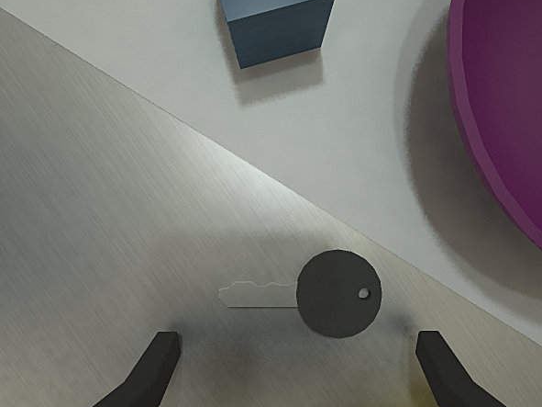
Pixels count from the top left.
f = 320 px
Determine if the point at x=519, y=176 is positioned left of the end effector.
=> No
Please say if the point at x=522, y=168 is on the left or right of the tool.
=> Right
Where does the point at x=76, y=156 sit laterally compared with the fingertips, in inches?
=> Left: 2.8 inches
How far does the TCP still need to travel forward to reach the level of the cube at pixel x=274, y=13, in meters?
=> About 0.015 meters
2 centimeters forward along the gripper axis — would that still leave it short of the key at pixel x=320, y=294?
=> No
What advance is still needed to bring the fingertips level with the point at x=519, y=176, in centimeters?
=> About 2.1 centimeters
